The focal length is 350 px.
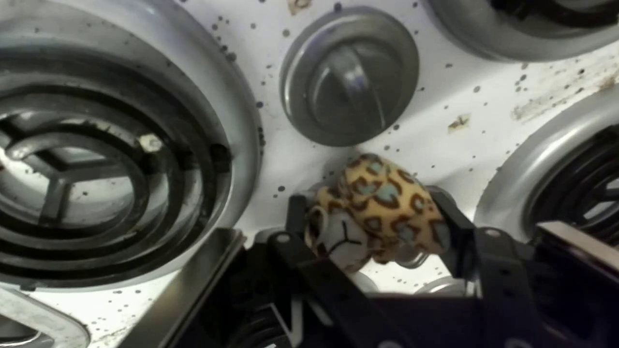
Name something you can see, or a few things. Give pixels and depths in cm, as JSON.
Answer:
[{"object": "stuffed toy", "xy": [386, 208], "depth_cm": 13.5}]

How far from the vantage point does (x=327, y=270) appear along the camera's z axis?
0.095 metres

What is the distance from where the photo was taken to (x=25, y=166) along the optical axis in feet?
0.402

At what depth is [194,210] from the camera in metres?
0.142

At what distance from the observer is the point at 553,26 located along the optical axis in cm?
12.1

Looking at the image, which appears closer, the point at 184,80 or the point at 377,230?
the point at 184,80

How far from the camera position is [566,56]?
135 mm

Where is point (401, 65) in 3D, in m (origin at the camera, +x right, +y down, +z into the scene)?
(0.032, -0.038, 0.124)

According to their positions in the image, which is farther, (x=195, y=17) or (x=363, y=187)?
(x=363, y=187)

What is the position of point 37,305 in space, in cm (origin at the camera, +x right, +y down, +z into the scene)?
(-12.7, 6.1, 16.6)

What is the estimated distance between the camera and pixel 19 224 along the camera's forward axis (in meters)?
0.128

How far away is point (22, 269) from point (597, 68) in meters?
0.248

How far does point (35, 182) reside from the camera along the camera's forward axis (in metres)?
0.127

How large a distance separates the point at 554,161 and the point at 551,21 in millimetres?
77

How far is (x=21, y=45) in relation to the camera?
0.323 feet

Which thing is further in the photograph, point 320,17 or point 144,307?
point 144,307

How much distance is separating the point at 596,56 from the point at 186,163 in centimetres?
17.0

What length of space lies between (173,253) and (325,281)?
0.083 metres
